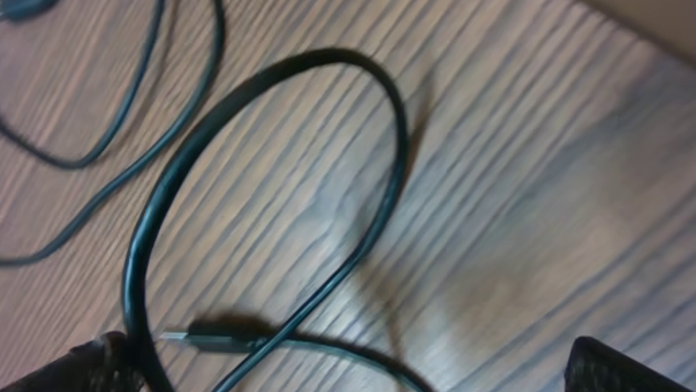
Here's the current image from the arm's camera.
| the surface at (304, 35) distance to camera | 0.18 metres |
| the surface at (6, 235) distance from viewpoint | 0.25 metres |
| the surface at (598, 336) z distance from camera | 0.14 metres |
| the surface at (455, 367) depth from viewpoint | 0.16 metres |
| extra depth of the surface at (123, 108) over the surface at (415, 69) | 0.05 metres |
